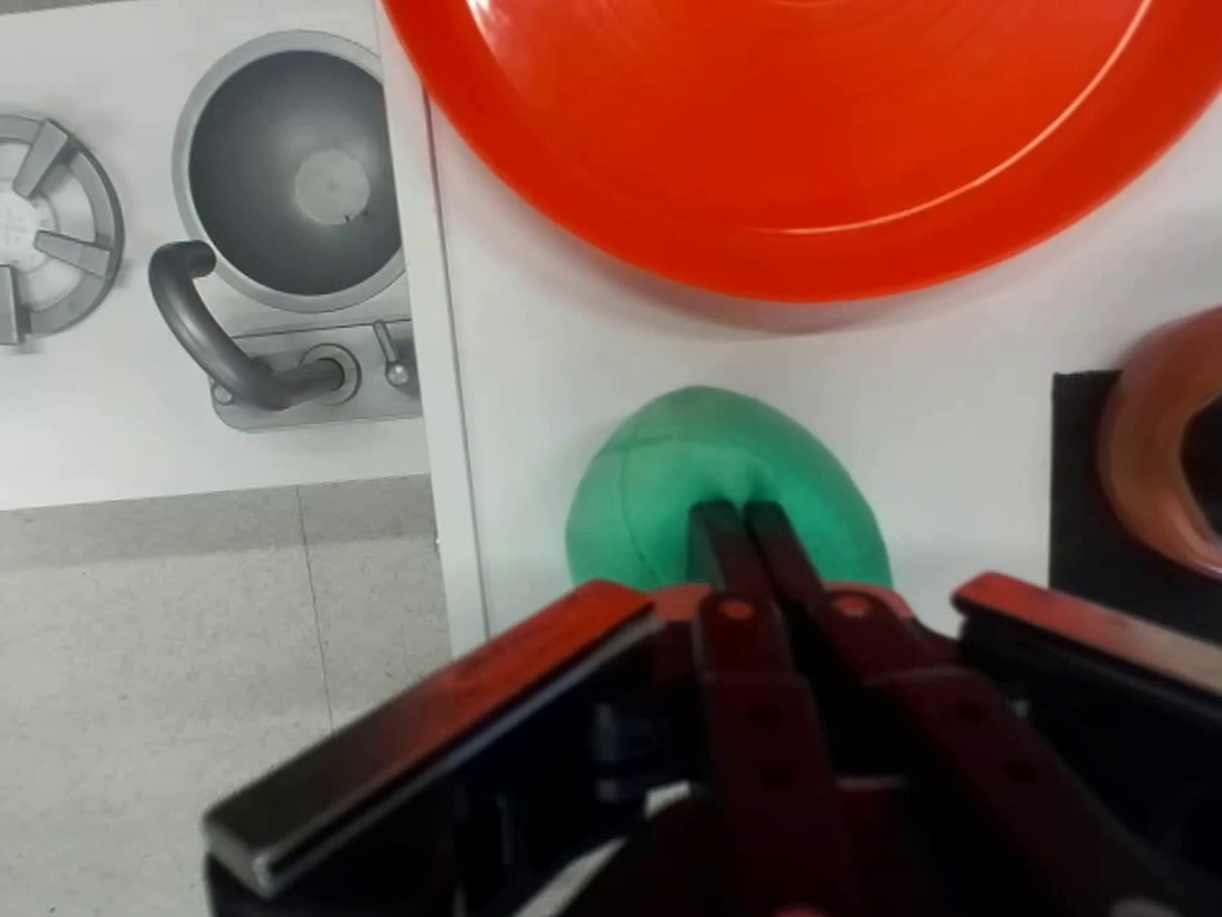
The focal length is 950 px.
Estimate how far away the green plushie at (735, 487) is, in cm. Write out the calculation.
True size ≈ 5.1 cm
Edges: (577, 489), (854, 486)
Size in pixels = √((854 − 577)² + (489 − 486)²) = 277 px
Distance = focal length × true size ÷ size in pixels = 950 × 5.1 ÷ 277 = 17.5 cm
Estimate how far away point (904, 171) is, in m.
0.200
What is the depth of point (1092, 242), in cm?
20.5
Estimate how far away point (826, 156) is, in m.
0.201
